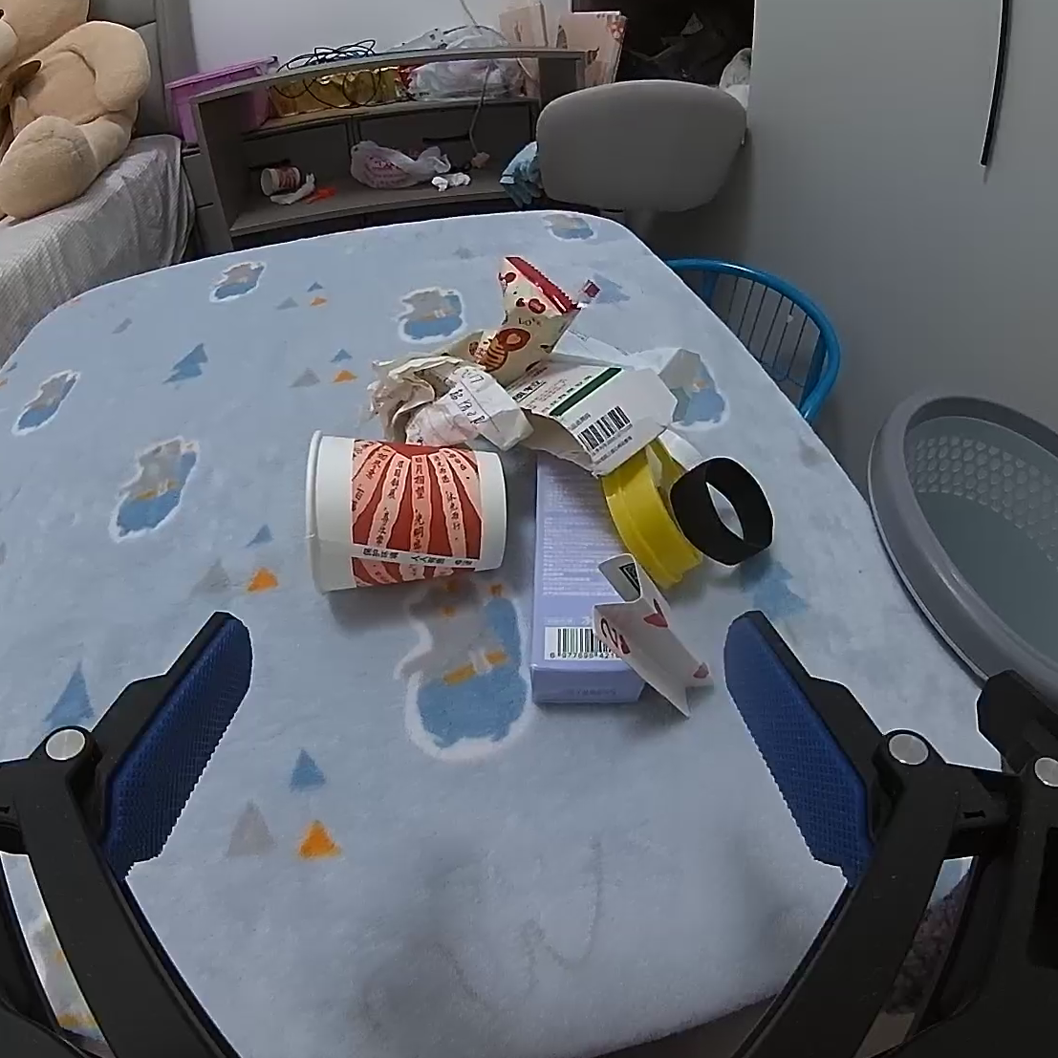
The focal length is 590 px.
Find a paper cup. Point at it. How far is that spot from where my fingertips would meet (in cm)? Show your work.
Where the fingertips would meet: at (487, 623), depth ≈ 13.1 cm
Paper cup: at (391, 514), depth ≈ 22.7 cm
Forward = object depth − fingertip depth = 22.7 − 13.1 = 9.6 cm
Right of the fingertips ≈ -3.7 cm
Down from the fingertips ≈ -1.8 cm
Total distance = √(forward² + right² + down²) = √(9.6² + (-3.7)² + (-1.8)²) = 10.4 cm
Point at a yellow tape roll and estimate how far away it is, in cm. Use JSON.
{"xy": [636, 488], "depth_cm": 22.5}
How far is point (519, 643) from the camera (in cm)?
24.1
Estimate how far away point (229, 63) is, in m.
1.323
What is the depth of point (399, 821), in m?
0.186
